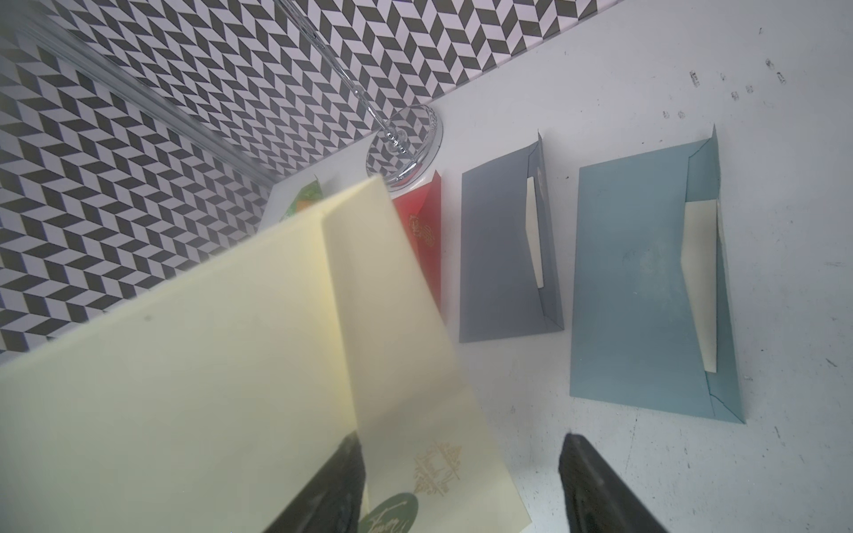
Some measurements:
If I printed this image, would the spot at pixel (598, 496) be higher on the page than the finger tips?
No.
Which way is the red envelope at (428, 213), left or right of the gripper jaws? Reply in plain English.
Easy: left.
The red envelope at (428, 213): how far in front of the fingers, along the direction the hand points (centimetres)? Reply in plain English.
Still 32.8 cm.
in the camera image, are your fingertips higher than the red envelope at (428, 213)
No.
